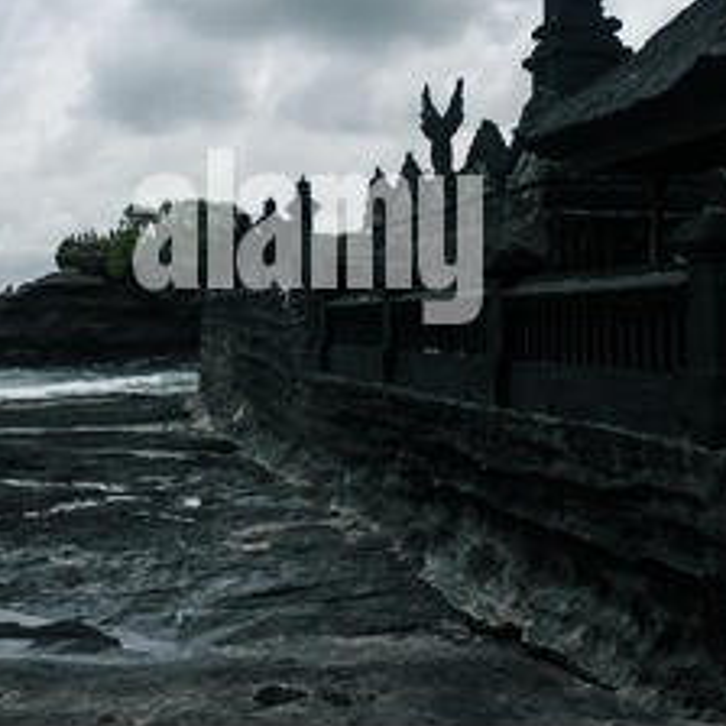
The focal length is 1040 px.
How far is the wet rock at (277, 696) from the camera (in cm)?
649.0
